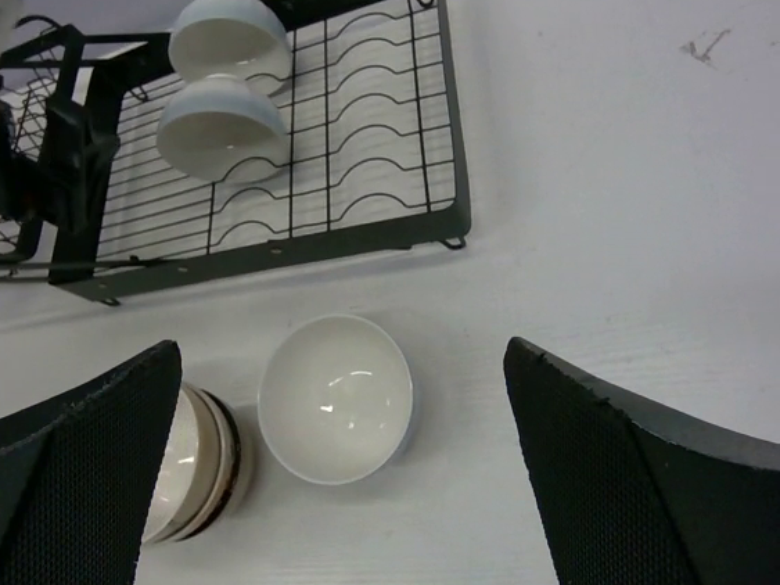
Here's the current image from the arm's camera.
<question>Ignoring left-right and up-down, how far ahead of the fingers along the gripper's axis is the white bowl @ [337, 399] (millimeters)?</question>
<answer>124</answer>
